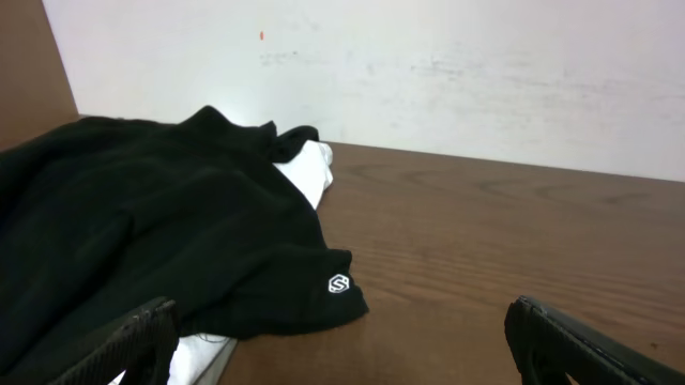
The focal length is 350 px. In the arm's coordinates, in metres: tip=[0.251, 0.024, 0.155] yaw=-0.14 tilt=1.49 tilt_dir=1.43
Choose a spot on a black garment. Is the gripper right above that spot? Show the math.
Black garment: at (139, 234)
Where the gripper would land: below the picture
Error right in the picture ≈ -0.159 m
Error up in the picture ≈ 0.161 m
Picture right, in the arm's axes = (cos(yaw), sin(yaw)) = (cos(-0.14), sin(-0.14)) = (0.990, -0.140)
Picture up, in the arm's axes = (-sin(yaw), cos(yaw)) = (0.140, 0.990)
Move = error right × picture right + error up × picture up = -0.159 × (0.990, -0.140) + 0.161 × (0.140, 0.990) = (-0.135, 0.182) m
Target = tip + move = (0.251, 0.024) + (-0.135, 0.182) = (0.116, 0.206) m
Length of the move = √((-0.135)² + 0.182²) = 0.227 m
Lined up (within 0.02 m)? 0.227 ≥ 0.02, so no
